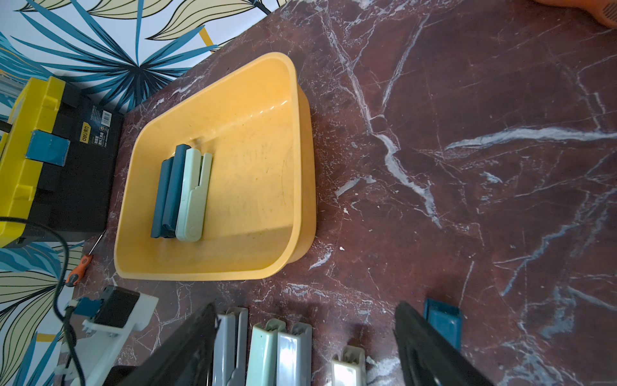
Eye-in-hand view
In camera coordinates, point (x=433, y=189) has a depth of 8.5 inches.
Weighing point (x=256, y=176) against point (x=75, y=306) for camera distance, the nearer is point (x=75, y=306).
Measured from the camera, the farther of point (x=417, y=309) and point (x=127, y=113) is point (x=127, y=113).
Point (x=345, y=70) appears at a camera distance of 11.7 inches.
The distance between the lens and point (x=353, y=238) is 9.6 inches.
